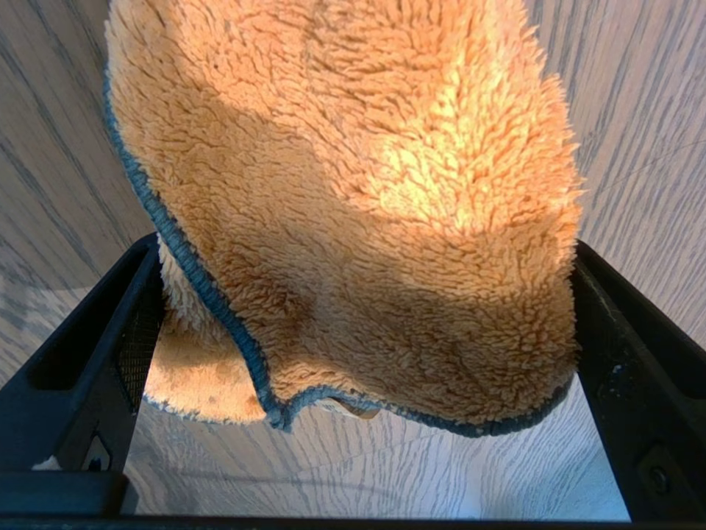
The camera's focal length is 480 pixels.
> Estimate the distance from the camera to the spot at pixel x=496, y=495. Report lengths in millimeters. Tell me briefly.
Estimated at 411 millimeters.
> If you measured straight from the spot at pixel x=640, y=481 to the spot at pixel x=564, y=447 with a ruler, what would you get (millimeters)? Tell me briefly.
Best guess: 309 millimeters.
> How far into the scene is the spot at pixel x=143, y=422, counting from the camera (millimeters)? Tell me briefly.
188 millimeters, roughly.
